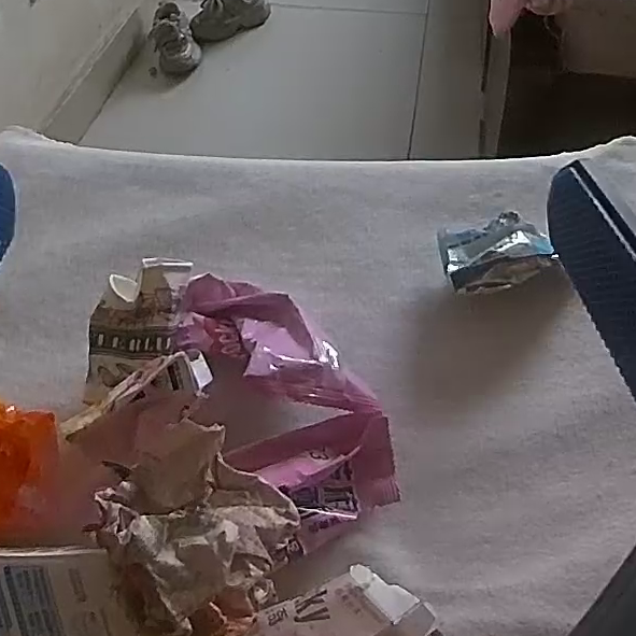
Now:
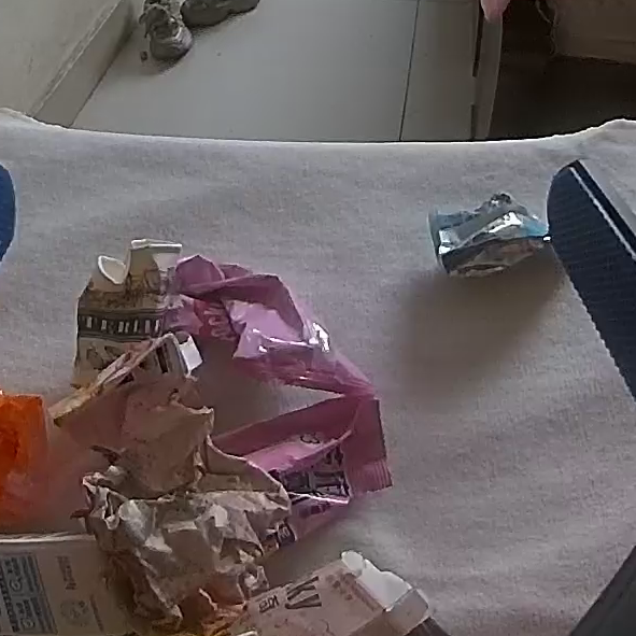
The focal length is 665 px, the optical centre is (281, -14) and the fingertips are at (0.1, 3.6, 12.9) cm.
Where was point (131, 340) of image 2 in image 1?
[143, 358]
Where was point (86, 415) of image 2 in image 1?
[98, 432]
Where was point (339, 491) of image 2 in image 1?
[348, 506]
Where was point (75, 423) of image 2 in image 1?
[87, 439]
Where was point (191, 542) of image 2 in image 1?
[202, 556]
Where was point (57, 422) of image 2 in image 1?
[69, 438]
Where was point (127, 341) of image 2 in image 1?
[138, 359]
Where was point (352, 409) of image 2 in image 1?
[361, 426]
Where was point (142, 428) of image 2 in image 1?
[153, 445]
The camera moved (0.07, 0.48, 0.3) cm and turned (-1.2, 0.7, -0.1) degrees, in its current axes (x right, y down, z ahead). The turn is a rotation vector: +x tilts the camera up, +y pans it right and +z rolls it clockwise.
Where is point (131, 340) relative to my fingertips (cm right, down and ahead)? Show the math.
Match in image 1: (143, 358)
Lens distortion: too large to triangulate
Depth ≈ 30.5 cm
Right of the camera ≈ -7.8 cm
Down from the camera ≈ 18.4 cm
Offset = (right, down, depth) - fingertips = (-7.8, 18.4, 30.5) - (0.1, 3.6, 12.9) = (-7.9, 14.8, 17.6) cm
Would closing now pinch that exact spot? no
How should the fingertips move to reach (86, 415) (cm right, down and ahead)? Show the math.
Match in image 1: (98, 432)
Lens distortion: too large to triangulate
Depth ≈ 26.0 cm
Right of the camera ≈ -9.3 cm
Down from the camera ≈ 20.6 cm
Offset = (right, down, depth) - fingertips = (-9.3, 20.6, 26.0) - (0.1, 3.6, 12.9) = (-9.4, 17.0, 13.1) cm
Would closing now pinch that exact spot? no
